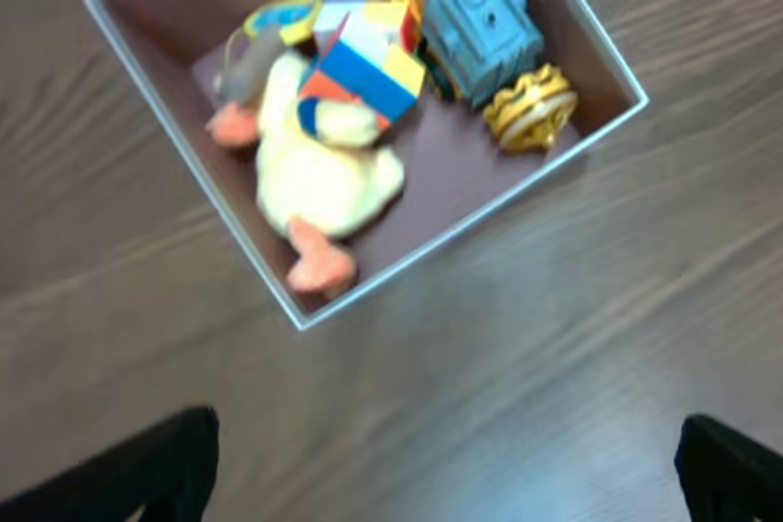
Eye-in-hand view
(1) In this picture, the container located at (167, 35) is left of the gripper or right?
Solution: left
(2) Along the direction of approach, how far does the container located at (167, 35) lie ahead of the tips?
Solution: 227 mm
